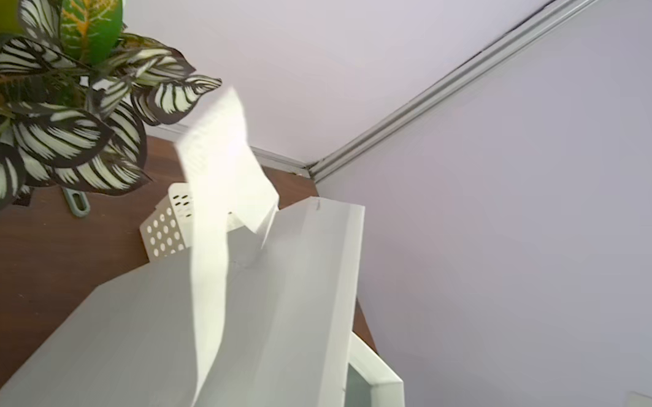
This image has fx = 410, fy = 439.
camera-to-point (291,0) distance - 22 inches.
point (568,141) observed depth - 32 inches.
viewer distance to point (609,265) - 30 inches.
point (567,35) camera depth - 33 inches.
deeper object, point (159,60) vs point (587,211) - Point (587,211).
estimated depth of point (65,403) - 9 inches.
